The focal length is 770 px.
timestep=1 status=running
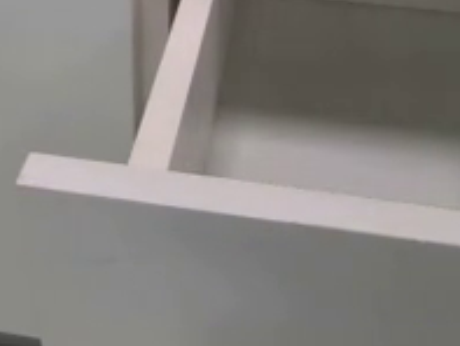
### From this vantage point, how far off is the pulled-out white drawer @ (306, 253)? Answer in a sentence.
The camera depth at the pulled-out white drawer @ (306, 253) is 27.1 centimeters.

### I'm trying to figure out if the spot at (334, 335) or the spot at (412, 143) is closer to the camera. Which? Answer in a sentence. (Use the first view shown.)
Out of the spot at (334, 335) and the spot at (412, 143), closest to the camera is the spot at (334, 335).

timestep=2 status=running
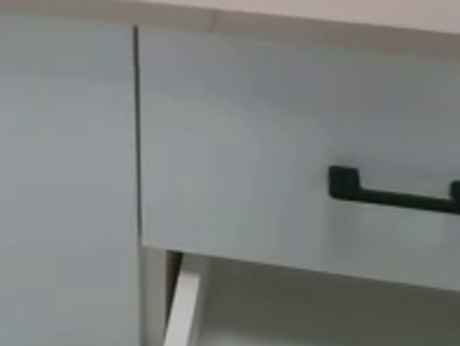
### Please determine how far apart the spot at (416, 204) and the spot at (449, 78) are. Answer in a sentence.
The spot at (449, 78) lies at a distance from the spot at (416, 204) of about 9.0 centimeters.

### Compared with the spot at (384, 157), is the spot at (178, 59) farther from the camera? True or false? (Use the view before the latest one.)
False.

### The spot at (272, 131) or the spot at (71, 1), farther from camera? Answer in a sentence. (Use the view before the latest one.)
Depth comparison of the spot at (272, 131) and the spot at (71, 1): the farther is the spot at (272, 131).

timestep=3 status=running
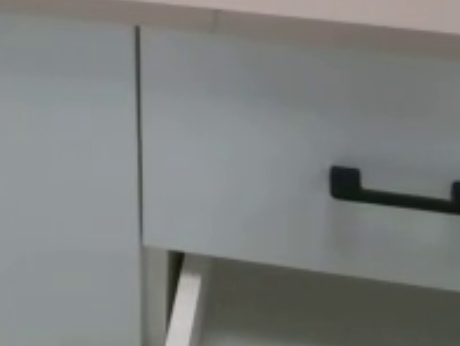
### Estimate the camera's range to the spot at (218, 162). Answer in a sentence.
Looking through the camera, the spot at (218, 162) is about 54.3 centimeters away.

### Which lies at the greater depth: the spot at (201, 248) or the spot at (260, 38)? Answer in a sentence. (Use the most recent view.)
Between the spot at (201, 248) and the spot at (260, 38), the greater distance from the camera belongs to the spot at (201, 248).

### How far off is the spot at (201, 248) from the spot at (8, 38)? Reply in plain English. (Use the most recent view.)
Straight-line distance, the spot at (8, 38) to the spot at (201, 248): 22.6 centimeters.

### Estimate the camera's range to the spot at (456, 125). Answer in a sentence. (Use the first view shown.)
The estimated depth of the spot at (456, 125) from the camera is 57.9 centimeters.

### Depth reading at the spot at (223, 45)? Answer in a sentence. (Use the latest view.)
The camera depth at the spot at (223, 45) is 47.5 centimeters.

